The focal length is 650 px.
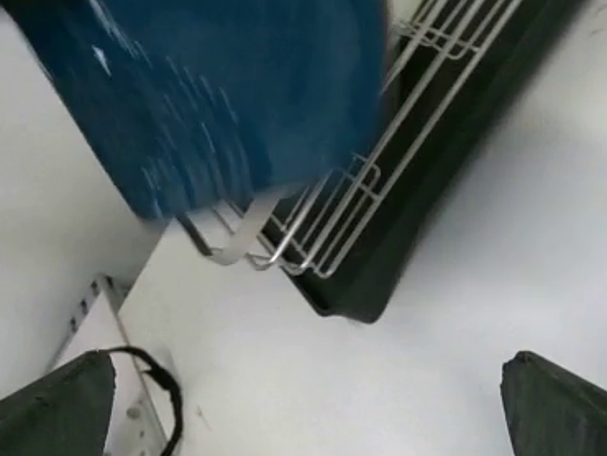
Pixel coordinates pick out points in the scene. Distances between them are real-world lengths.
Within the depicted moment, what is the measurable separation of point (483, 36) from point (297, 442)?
0.30 meters

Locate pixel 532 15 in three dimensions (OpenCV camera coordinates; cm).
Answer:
(13.4, -12.4, 38.2)

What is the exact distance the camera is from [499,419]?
1.164 ft

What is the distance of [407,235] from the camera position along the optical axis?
0.42 m

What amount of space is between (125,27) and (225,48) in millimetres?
49

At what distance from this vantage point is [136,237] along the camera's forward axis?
854mm

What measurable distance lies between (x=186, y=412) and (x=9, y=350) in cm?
38.9

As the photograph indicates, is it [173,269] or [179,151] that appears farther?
[173,269]

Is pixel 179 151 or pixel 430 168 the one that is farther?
pixel 430 168

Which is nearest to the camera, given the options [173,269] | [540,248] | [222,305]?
[540,248]

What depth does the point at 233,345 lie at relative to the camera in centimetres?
56.8

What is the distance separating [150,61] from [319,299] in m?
0.23

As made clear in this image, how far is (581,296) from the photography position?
345mm

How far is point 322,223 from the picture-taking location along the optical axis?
1.443 feet

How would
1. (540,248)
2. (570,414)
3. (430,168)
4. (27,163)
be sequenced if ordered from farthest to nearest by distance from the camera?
(27,163) > (430,168) > (540,248) > (570,414)

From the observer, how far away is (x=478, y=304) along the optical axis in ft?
1.29

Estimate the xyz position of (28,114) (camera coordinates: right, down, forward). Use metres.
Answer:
(-0.307, -0.126, 0.735)

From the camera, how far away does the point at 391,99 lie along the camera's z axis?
0.42 meters

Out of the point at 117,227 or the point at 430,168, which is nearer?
the point at 430,168

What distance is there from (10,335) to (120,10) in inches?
27.92

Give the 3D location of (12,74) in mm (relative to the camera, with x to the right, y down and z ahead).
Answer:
(-313, -164, 712)

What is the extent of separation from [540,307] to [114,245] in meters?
0.62

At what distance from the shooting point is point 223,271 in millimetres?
620
